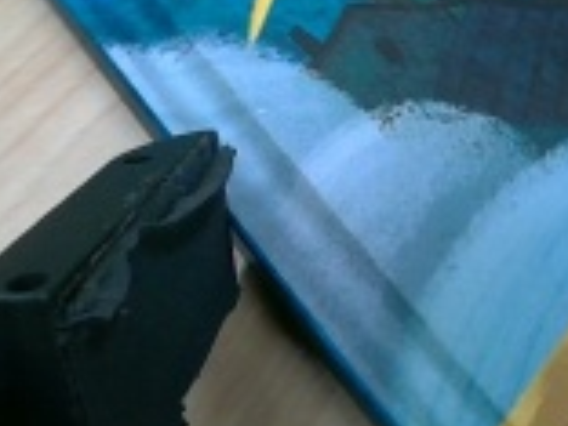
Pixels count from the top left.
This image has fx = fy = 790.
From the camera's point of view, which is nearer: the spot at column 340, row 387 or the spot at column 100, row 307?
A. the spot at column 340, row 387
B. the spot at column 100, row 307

B

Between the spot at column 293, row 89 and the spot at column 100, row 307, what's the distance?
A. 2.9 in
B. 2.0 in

B

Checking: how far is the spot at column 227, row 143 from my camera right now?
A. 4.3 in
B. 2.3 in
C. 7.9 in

A

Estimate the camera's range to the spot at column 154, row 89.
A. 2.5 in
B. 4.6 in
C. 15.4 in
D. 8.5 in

B

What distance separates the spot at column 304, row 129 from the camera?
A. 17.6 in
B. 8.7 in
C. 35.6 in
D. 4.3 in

D

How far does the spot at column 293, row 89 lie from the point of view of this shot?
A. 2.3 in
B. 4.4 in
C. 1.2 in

B

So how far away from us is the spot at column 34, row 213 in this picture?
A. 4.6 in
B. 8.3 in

A

